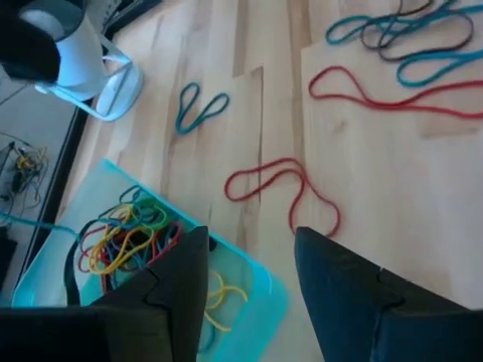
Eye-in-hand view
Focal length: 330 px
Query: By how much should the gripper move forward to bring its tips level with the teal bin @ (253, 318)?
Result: 97 mm
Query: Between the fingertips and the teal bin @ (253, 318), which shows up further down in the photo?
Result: the teal bin @ (253, 318)
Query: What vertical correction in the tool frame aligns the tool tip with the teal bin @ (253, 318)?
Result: 122 mm down
